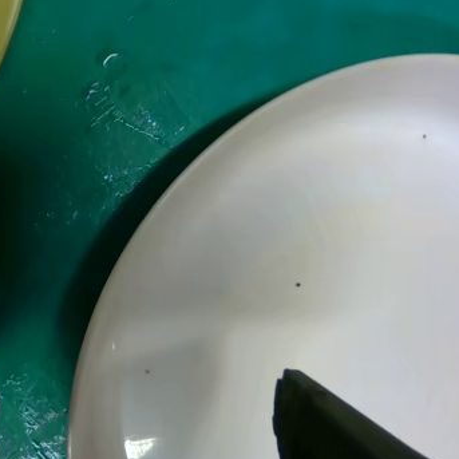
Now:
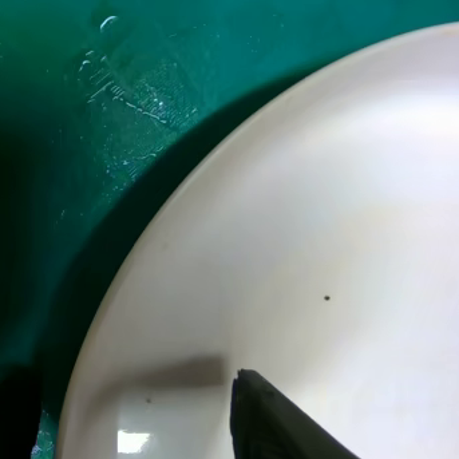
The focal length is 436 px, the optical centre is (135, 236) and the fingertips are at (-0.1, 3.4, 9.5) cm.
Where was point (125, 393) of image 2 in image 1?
[126, 366]
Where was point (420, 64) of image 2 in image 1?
[365, 91]
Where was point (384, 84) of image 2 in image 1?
[336, 107]
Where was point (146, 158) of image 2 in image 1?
[142, 168]
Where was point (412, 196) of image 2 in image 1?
[368, 198]
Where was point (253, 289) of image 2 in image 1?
[233, 276]
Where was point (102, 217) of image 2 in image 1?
[106, 218]
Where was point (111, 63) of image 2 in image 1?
[113, 92]
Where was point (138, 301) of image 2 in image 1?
[138, 285]
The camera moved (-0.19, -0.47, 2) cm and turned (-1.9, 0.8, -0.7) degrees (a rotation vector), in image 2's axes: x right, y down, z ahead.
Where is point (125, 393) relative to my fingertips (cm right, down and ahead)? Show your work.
Same point in image 1: (126, 366)
Lens distortion: small
With the camera's turn undone = (126, 366) rotated by (1.9, -0.8, 0.7) degrees = (119, 350)
Parallax in y = 350 − 393 = -43 px
Pixels from centre = 350 − 236 = 114 px
Depth = (focal length × move down − pixels from centre × move ahead) ÷ parallax = (436 × (-0.47) − 114 × 2) ÷ (-43) = (-204.92 − 228) ÷ (-43) = -432.92 ÷ (-43) = 10.1 cm
Right of the camera = (x − centre x) × depth ÷ focal length = (125 − 135) × 10.1 ÷ 436 = -0.2 cm
Down from the camera = (y − centre y) × depth ÷ focal length = (393 − 236) × 10.1 ÷ 436 = 3.6 cm
Offset = (right, down, depth) − fingertips = (-0.2, 3.6, 10.1) − (-0.1, 3.4, 9.5) = (-0.1, 0.2, 0.6) cm
Would the fingertips close on that exact spot? yes
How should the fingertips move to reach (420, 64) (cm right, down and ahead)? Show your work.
Same point in image 1: (365, 91)
Lens distortion: small
With the camera's turn undone = (365, 91) rotated by (1.9, -0.8, 0.7) degrees = (362, 79)
Parallax in x = 362 − 420 = -58 px
Pixels from centre = 362 − 135 = 227 px
Depth = (focal length × move right − pixels from centre × move ahead) ÷ parallax = (436 × (-0.19) − 227 × 2) ÷ (-58) = (-82.84 − 454) ÷ (-58) = -536.84 ÷ (-58) = 9.3 cm
Right of the camera = (x − centre x) × depth ÷ focal length = (420 − 135) × 9.3 ÷ 436 = 6.1 cm
Down from the camera = (y − centre y) × depth ÷ focal length = (64 − 236) × 9.3 ÷ 436 = -3.7 cm
Offset = (right, down, depth) − fingertips = (6.1, -3.7, 9.3) − (-0.1, 3.4, 9.5) = (6.2, -7.1, -0.2) cm
Would the fingertips close on that exact spot? no
